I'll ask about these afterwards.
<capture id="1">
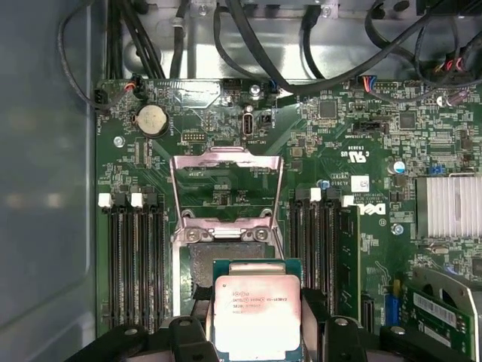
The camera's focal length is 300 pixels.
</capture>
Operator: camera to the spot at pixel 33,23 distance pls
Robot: Approximately 0.148 metres.
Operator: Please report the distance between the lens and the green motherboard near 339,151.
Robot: Roughly 0.214 metres.
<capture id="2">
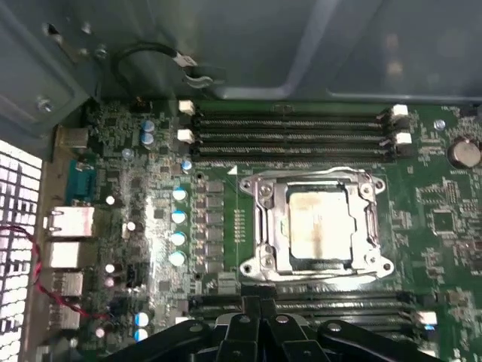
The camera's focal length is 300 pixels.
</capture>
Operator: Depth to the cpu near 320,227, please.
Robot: Roughly 0.198 metres.
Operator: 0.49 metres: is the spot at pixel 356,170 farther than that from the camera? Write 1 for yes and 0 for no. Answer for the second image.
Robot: 0
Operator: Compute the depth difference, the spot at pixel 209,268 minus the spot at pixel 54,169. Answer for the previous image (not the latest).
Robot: Roughly 0.040 metres.
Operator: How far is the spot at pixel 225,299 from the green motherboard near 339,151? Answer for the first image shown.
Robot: About 0.131 metres.
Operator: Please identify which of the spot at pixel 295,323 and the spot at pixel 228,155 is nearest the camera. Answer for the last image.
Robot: The spot at pixel 295,323, by the look of it.
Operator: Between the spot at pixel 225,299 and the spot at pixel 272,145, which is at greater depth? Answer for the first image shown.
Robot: Farther: the spot at pixel 272,145
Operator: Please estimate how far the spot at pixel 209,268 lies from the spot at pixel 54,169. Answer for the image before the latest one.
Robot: Just about 0.113 metres.
